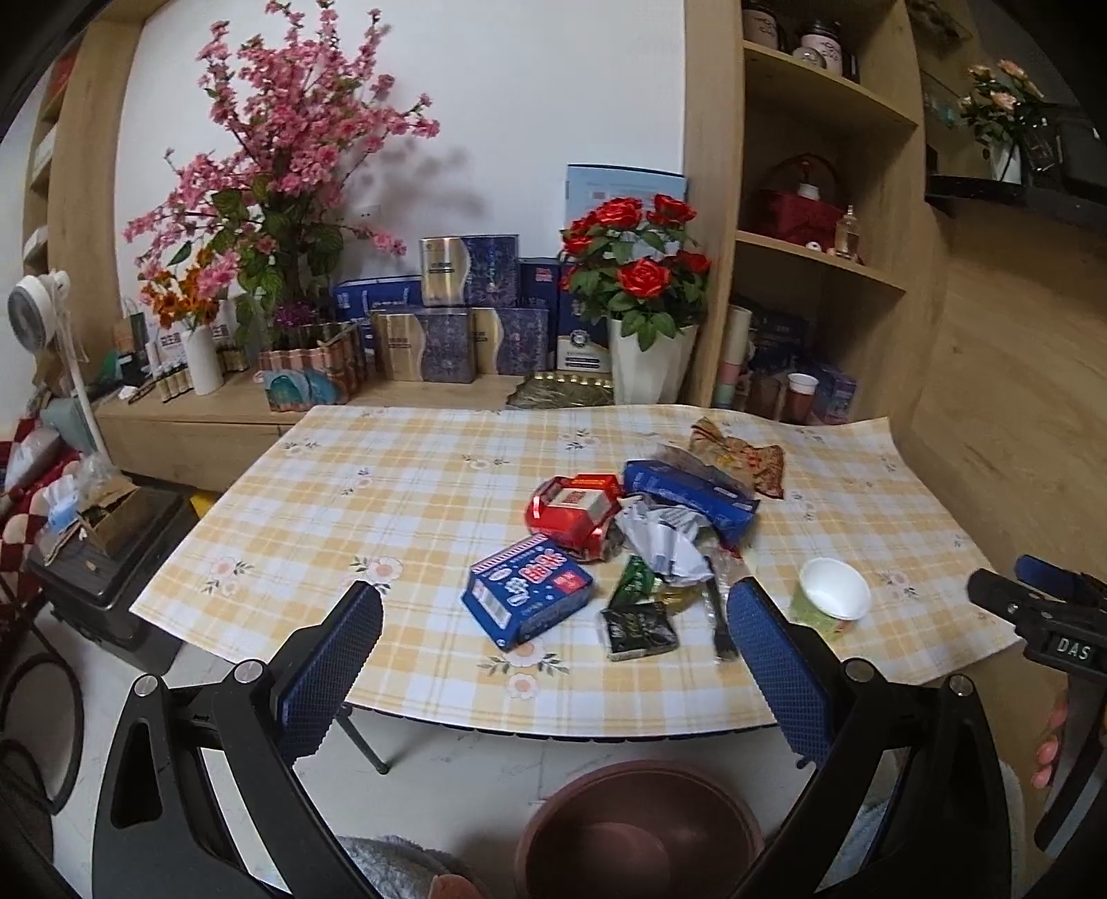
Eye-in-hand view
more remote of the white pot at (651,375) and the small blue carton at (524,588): white pot
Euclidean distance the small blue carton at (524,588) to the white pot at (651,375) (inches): 20.6
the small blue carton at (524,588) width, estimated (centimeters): 10.4
